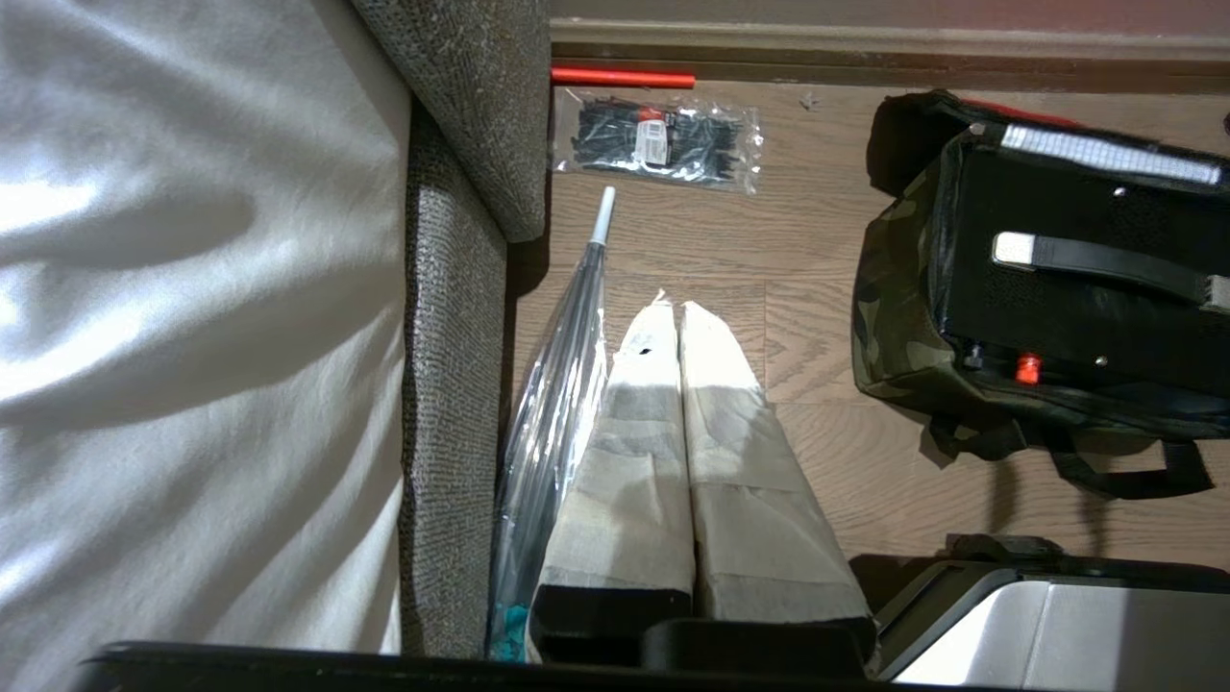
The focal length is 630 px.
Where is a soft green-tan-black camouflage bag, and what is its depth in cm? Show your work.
Location: (1040, 330)
Opposite edges: (1010, 453), (1087, 128)
Apparent size = √((1087 − 1010)² + (453 − 128)²) = 334 px
Real size ≈ 28.7 cm
Depth = focal length × real size ÷ apparent size = 630 × 28.7 ÷ 334 = 54.1 cm
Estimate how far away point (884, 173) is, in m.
0.69
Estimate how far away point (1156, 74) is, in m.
0.67
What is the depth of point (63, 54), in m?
0.14
